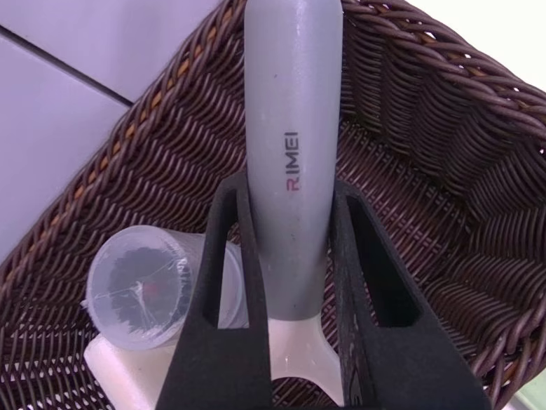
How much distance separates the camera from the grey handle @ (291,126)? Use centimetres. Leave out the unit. 11.0
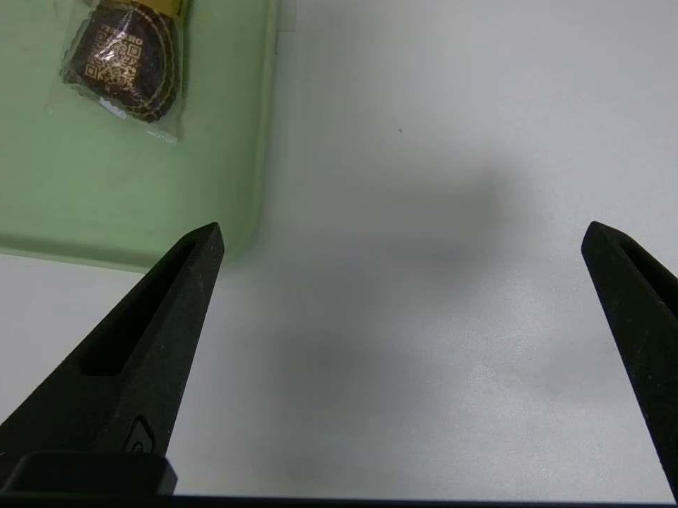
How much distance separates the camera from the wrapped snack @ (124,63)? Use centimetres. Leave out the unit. 17.9
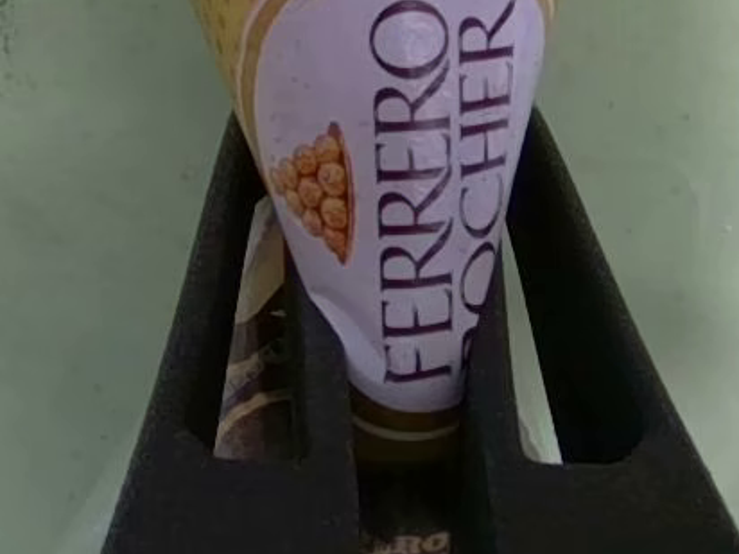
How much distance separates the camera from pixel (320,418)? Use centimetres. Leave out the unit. 7.7
